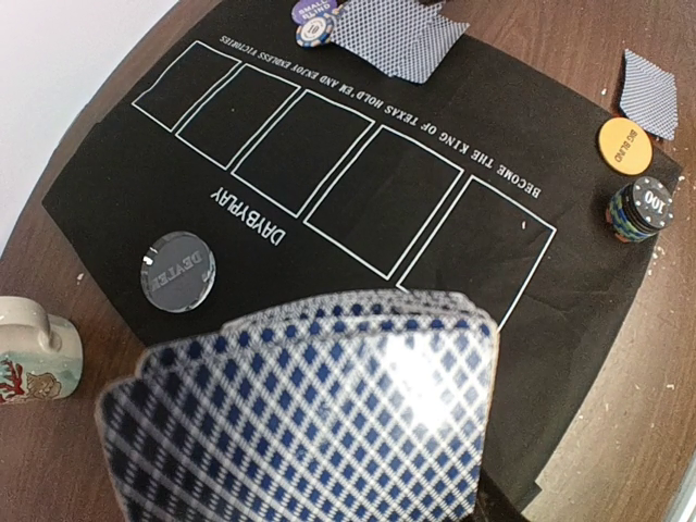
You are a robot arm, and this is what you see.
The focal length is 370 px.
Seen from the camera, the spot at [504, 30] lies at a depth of 11 inches.
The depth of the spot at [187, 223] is 10 inches.
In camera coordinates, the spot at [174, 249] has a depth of 10 inches.
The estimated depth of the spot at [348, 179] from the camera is 10 inches.
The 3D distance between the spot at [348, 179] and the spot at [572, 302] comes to 7 inches.
